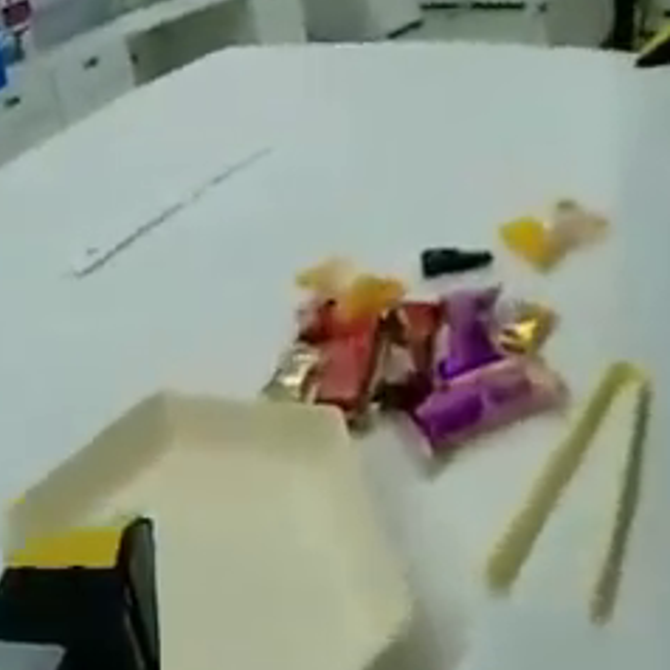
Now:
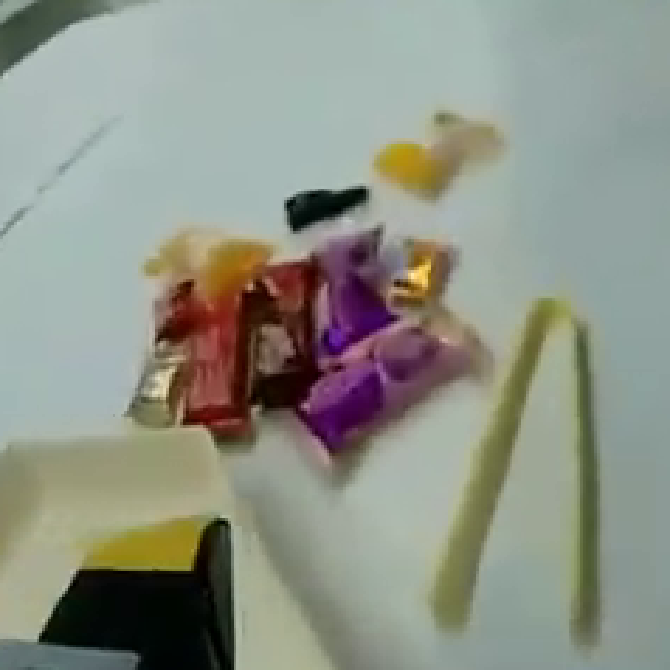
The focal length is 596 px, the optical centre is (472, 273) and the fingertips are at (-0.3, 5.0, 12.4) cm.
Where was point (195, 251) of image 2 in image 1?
[341, 278]
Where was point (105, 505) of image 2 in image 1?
[228, 456]
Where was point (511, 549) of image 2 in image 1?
[557, 543]
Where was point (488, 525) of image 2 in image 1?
[543, 522]
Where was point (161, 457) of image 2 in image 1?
[292, 426]
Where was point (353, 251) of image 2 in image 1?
[475, 302]
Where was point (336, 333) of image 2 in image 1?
[451, 362]
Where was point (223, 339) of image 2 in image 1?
[359, 348]
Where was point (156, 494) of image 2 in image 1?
[275, 455]
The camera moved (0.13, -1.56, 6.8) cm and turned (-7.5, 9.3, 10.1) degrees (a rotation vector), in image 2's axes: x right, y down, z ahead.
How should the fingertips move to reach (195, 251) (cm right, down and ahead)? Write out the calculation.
In image 1: (341, 278)
Lens distortion: too large to triangulate
Estimated depth ≈ 31.5 cm
Right of the camera ≈ -15.9 cm
Down from the camera ≈ -1.2 cm
Offset = (right, down, depth) − fingertips = (-15.9, -1.2, 31.5) − (-0.3, 5.0, 12.4) = (-15.6, -6.2, 19.1) cm
Between the fingers? no
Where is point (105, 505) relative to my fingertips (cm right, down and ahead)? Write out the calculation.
In image 1: (228, 456)
Lens distortion: too large to triangulate
Estimated depth ≈ 20.8 cm
Right of the camera ≈ -15.9 cm
Down from the camera ≈ 10.1 cm
Offset = (right, down, depth) − fingertips = (-15.9, 10.1, 20.8) − (-0.3, 5.0, 12.4) = (-15.6, 5.1, 8.4) cm
Between the fingers? no
